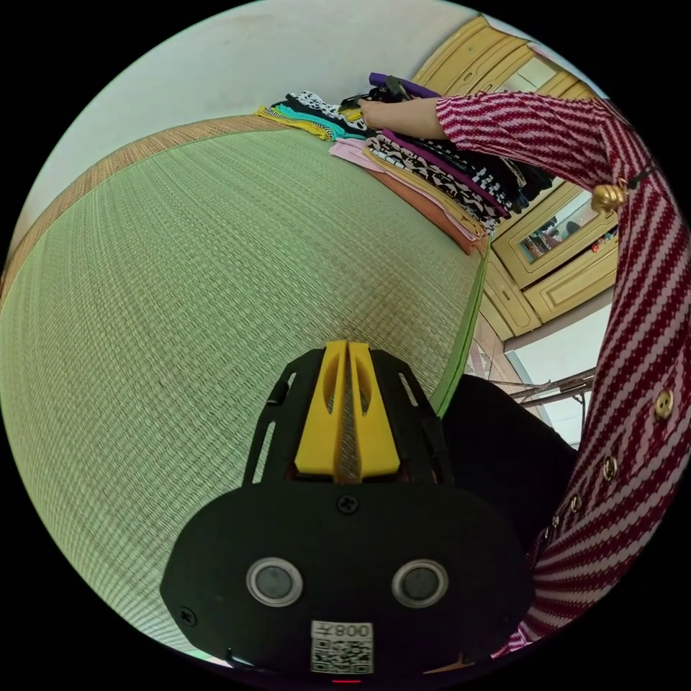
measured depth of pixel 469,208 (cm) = 33.0
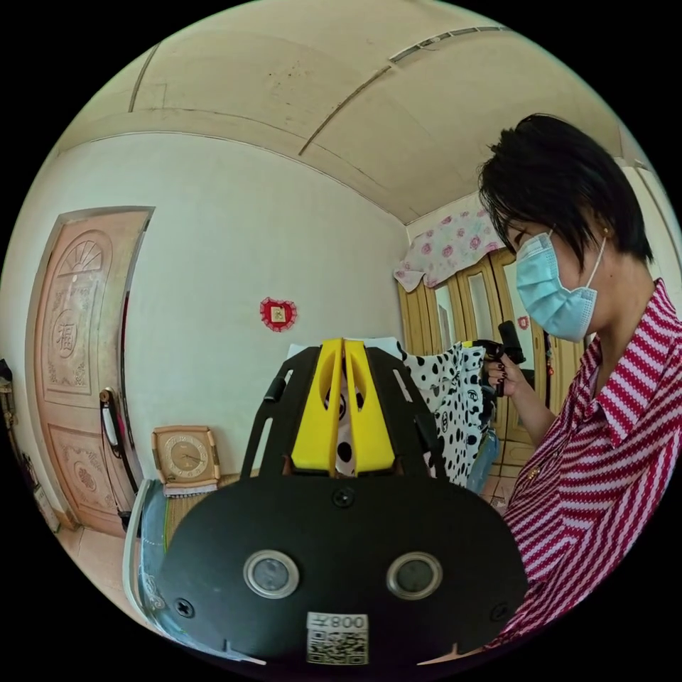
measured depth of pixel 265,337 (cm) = 129.7
